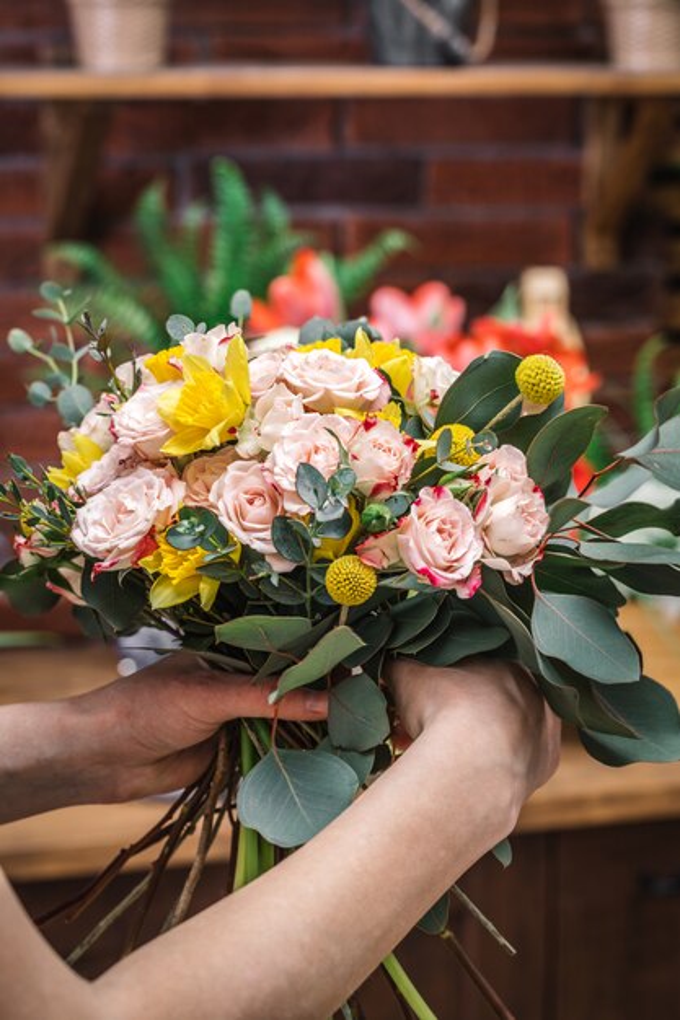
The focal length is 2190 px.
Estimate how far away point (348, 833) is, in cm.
115.3
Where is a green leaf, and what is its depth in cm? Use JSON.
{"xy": [295, 795], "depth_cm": 125.0}
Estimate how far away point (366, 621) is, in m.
1.27
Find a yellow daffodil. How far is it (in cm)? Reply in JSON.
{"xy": [207, 403], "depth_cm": 124.9}
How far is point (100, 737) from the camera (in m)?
1.34
